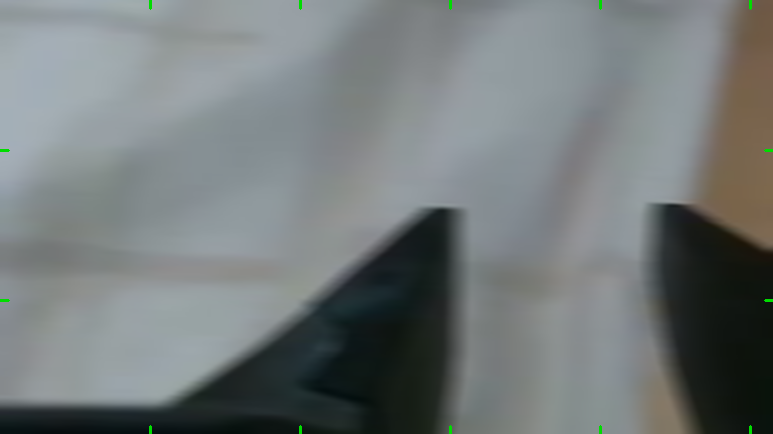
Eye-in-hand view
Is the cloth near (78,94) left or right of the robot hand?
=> Left.
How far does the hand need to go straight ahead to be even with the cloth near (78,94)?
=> About 10.4 centimeters.
